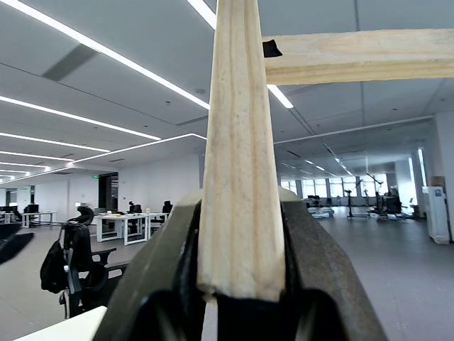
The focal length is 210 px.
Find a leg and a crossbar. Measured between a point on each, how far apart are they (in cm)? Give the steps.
Leg: at (237, 121), depth: about 8.0 cm
Crossbar: at (362, 65), depth: about 14.1 cm
Gap across the image: about 9.8 cm
Depth gap = 14.1 - 8.0 = 6.1 cm
Total distance = sqrt(gap across the image^2 + depth gap^2) = sqrt(9.8^2 + 6.1^2) = 11.5 cm
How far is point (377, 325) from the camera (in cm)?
4.3
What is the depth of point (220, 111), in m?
0.083
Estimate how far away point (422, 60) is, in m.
0.139
